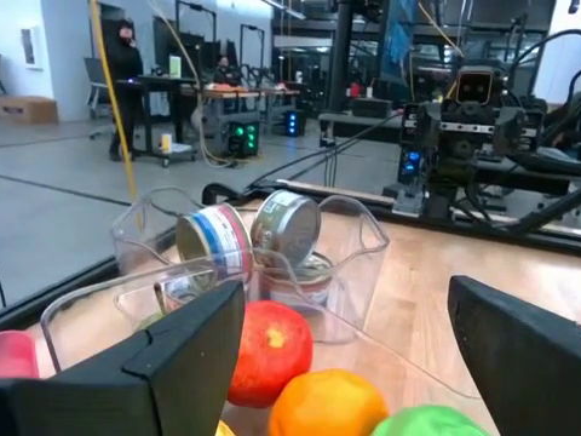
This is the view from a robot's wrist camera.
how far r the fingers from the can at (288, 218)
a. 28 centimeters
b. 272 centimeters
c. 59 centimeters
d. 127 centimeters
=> a. 28 centimeters
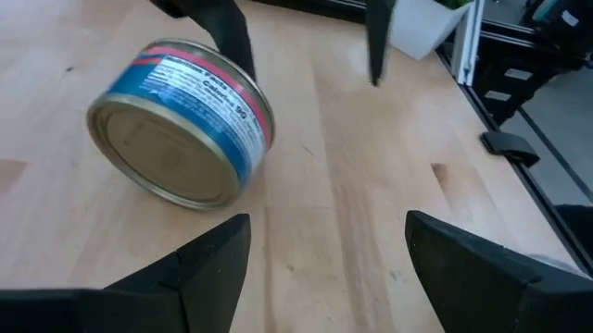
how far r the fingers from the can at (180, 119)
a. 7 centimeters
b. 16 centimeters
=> a. 7 centimeters
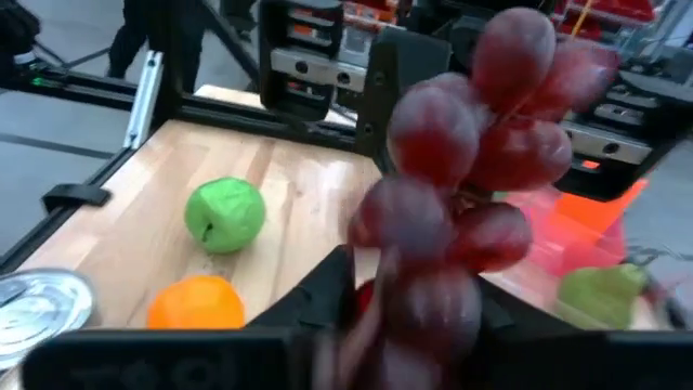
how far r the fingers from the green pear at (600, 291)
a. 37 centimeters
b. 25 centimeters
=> a. 37 centimeters
